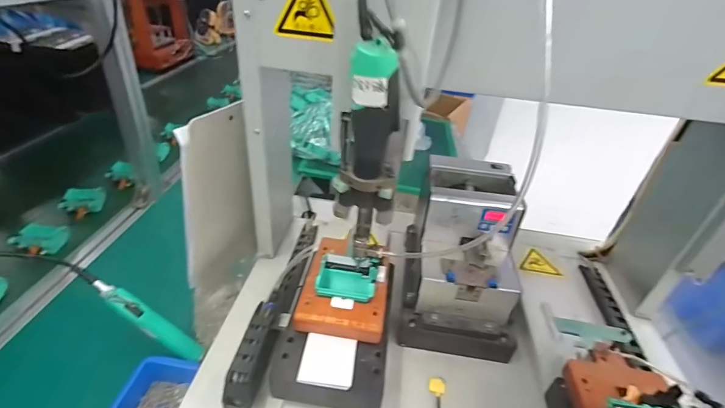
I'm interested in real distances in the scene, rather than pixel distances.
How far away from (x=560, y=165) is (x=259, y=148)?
0.947 meters

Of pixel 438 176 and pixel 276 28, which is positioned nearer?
pixel 276 28

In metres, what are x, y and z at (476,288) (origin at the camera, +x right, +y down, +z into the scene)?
(0.142, 0.106, 0.464)

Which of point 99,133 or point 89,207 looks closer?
point 89,207

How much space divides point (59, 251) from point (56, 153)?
1.504 ft

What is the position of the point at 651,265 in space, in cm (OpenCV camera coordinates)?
(43.3, 9.2, 55.6)

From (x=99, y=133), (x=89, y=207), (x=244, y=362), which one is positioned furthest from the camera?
(x=99, y=133)

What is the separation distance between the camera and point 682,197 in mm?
511

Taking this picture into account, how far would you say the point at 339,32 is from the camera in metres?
0.344

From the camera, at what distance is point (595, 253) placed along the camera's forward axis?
0.683 meters

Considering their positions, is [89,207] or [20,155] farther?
[20,155]

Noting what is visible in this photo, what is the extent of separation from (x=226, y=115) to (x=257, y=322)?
27.1 cm

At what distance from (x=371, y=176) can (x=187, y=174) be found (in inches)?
10.05

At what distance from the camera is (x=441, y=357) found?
19.53 inches

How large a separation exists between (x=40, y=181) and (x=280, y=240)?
817 millimetres

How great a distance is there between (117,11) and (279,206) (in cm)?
47.4

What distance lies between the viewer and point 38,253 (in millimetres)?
723

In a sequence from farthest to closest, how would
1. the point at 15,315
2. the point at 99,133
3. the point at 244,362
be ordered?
the point at 99,133 → the point at 15,315 → the point at 244,362

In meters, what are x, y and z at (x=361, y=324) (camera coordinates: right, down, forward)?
(-0.001, 0.135, 0.415)

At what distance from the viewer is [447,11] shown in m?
0.357

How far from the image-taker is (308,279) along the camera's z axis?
0.462 metres

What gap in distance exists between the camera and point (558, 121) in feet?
3.550

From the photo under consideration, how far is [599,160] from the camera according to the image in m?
1.019
